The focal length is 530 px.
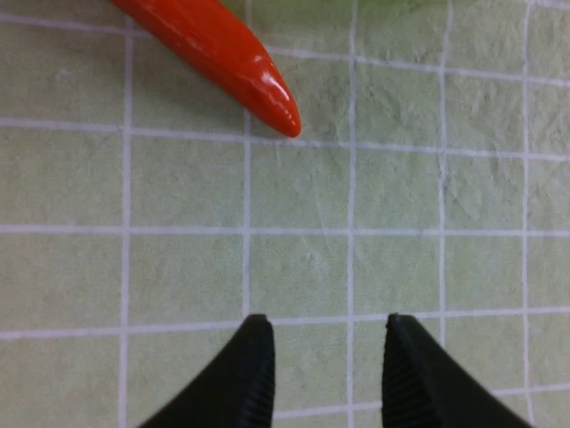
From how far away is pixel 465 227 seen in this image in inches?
10.27

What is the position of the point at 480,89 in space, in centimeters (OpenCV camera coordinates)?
(9.8, -6.3, 26.6)

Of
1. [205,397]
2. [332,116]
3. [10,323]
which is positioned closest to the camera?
[205,397]

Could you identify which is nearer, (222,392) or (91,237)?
(222,392)

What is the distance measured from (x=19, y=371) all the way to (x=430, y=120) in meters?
0.206

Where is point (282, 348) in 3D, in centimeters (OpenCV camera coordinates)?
(-0.1, 5.9, 23.4)

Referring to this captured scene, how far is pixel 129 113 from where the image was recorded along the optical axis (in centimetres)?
22.2

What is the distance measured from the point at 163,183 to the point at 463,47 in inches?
6.31

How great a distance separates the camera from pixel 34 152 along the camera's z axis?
0.213 meters

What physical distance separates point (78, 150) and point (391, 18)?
15.2cm

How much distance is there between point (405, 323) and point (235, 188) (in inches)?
5.39

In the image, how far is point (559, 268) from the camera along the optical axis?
0.275 meters

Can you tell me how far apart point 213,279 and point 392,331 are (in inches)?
5.29

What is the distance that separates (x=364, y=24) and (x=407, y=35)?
0.022 meters

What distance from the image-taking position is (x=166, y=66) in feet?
0.743

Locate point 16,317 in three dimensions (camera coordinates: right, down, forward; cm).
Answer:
(-10.0, 3.9, 20.9)

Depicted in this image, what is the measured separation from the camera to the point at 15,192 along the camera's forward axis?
0.690ft

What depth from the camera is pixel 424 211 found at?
10.04 inches

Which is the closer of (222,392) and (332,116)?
(222,392)

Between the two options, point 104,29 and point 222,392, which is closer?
point 222,392

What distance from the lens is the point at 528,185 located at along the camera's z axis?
0.271 meters

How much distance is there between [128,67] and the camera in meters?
0.223

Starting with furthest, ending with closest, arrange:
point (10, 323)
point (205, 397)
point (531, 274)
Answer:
1. point (531, 274)
2. point (10, 323)
3. point (205, 397)
